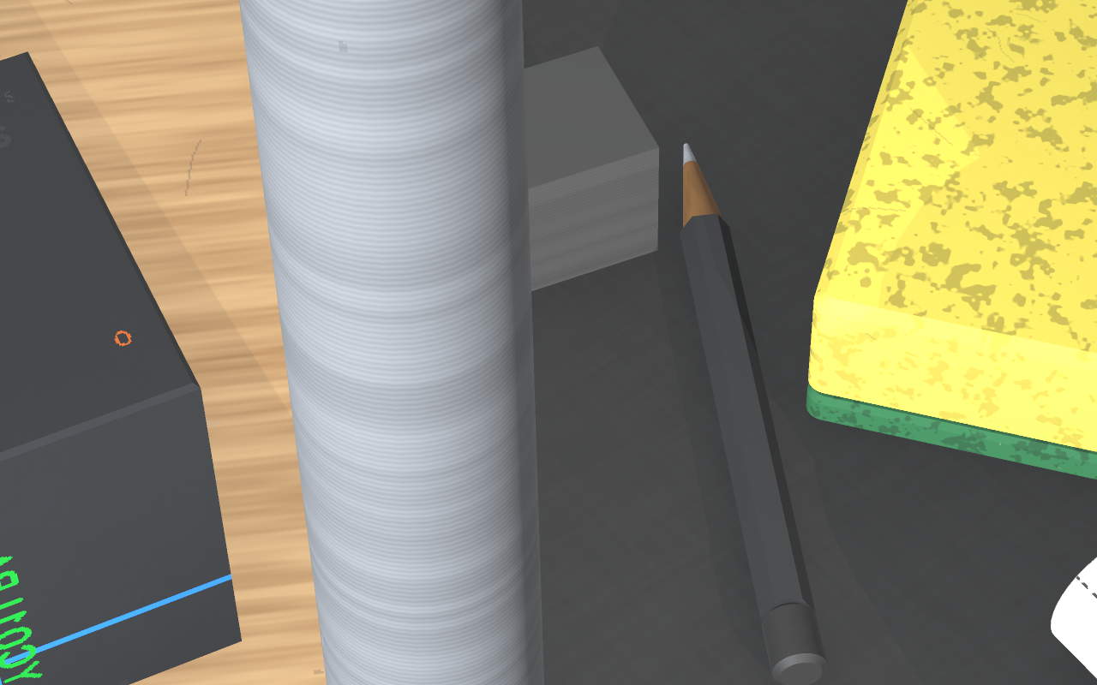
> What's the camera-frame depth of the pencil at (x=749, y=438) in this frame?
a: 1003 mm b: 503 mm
b: 503 mm
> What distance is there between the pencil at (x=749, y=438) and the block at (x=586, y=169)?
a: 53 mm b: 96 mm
a: 53 mm
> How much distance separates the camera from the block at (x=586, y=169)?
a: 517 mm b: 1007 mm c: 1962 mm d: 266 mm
a: 517 mm
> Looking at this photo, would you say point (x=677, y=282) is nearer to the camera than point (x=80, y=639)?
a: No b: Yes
a: No
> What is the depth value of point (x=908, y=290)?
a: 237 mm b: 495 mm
b: 495 mm
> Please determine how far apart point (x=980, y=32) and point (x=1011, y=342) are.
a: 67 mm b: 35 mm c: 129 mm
a: 67 mm
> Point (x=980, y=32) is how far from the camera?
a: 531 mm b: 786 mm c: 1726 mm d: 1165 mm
a: 531 mm
